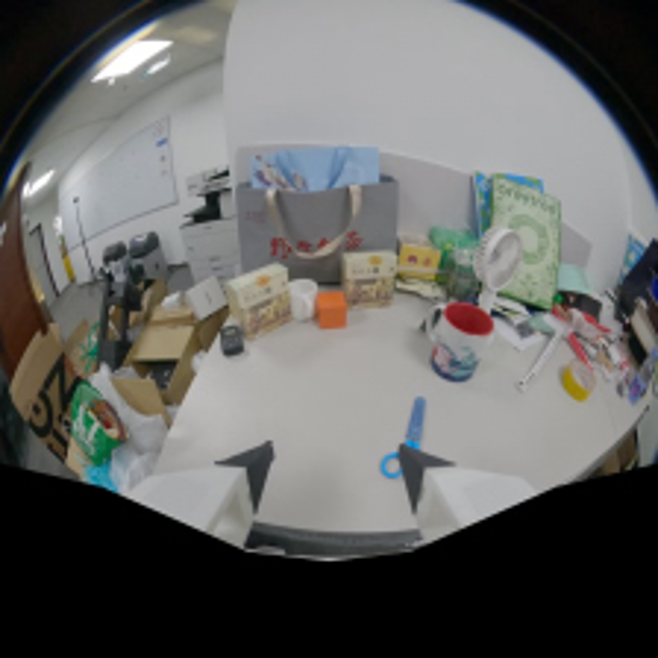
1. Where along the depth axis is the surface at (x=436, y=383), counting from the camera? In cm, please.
35.5cm
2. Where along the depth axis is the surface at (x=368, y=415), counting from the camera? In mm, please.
321mm
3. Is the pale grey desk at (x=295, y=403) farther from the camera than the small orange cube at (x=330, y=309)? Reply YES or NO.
NO
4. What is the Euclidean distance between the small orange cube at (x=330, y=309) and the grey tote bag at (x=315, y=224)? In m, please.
0.162m
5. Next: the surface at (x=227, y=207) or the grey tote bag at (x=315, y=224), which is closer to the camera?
the grey tote bag at (x=315, y=224)
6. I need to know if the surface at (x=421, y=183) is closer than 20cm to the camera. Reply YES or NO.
NO
